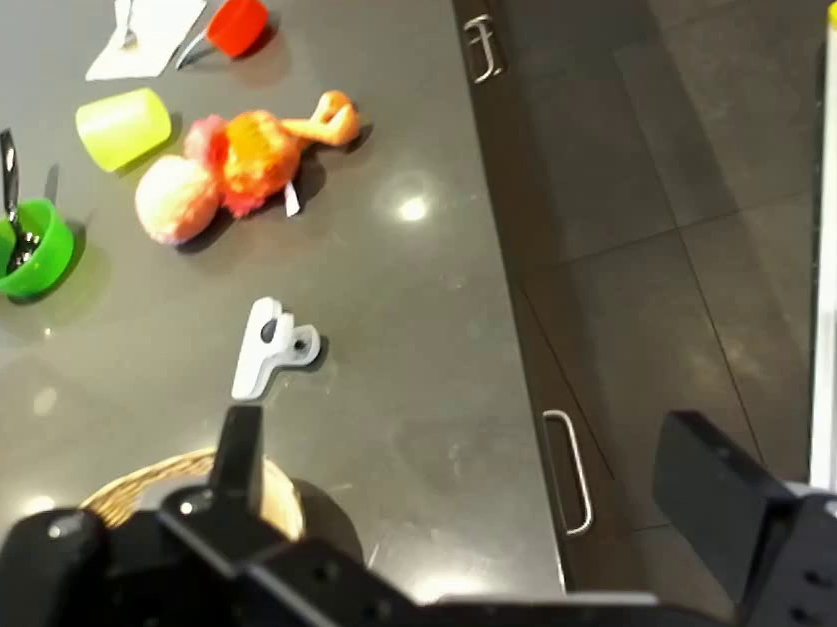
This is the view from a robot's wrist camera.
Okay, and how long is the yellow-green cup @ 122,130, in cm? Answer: Around 10.0 centimeters.
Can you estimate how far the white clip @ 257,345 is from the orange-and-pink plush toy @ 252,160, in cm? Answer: Around 17.3 centimeters.
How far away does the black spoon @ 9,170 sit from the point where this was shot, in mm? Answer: Around 848 millimeters.
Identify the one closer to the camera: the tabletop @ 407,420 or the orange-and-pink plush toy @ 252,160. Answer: The tabletop.
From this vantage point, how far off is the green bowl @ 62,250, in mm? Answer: Around 793 millimeters.
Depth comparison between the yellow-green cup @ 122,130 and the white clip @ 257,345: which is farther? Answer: The yellow-green cup.
